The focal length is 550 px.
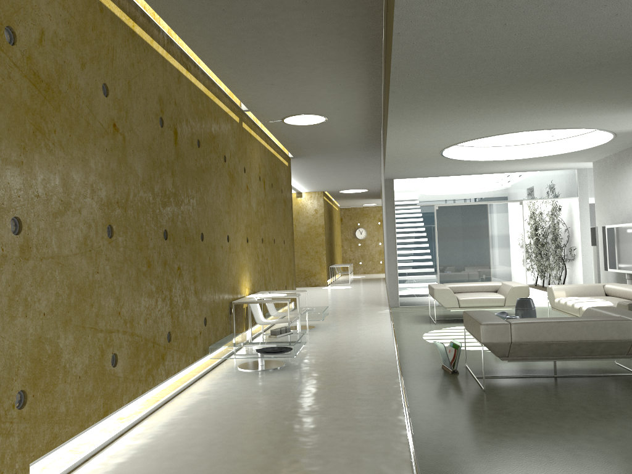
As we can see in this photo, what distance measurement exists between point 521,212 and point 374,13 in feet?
24.8

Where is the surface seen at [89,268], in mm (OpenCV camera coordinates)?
(-1468, 206, 3542)

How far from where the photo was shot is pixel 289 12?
4674 millimetres

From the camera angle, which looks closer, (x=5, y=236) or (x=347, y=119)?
(x=5, y=236)

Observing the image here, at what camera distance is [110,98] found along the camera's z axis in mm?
3927

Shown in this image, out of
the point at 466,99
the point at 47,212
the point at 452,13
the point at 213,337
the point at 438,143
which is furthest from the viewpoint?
the point at 438,143

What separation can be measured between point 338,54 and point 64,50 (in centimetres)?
307

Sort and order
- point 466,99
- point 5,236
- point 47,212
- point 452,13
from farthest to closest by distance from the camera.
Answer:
point 466,99
point 452,13
point 47,212
point 5,236

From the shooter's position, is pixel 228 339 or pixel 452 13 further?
pixel 228 339

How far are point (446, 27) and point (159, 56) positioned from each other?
259cm

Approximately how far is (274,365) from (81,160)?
333cm

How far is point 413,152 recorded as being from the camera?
839 centimetres

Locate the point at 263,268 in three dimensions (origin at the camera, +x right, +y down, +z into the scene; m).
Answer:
(-0.85, 0.50, 8.77)

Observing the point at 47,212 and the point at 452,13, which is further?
the point at 452,13

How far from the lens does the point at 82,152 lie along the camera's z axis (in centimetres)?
352

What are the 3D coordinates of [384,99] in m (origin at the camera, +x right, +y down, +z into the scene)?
(0.94, -1.89, 7.53)

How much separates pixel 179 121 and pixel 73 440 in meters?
3.09

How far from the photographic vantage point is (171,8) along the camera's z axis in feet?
14.8

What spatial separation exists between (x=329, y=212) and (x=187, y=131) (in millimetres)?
15804

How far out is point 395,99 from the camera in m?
5.37

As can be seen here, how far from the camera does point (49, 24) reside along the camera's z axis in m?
3.22

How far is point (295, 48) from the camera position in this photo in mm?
5522

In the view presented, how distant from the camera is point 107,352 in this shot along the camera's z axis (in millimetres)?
3728
